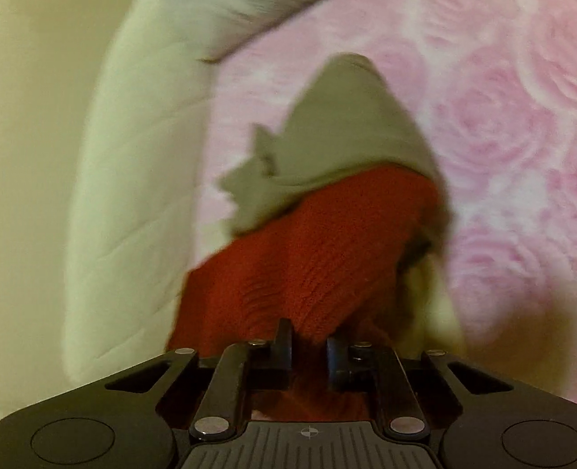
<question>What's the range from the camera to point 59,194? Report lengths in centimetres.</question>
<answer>74.7cm</answer>
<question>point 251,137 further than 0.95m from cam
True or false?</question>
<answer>false</answer>
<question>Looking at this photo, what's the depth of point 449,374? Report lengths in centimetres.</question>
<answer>7.9cm</answer>
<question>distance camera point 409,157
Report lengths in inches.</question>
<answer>10.3in</answer>
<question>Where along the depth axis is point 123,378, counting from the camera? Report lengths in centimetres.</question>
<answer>8.2cm</answer>
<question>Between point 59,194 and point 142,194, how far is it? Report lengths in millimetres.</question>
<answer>270mm</answer>
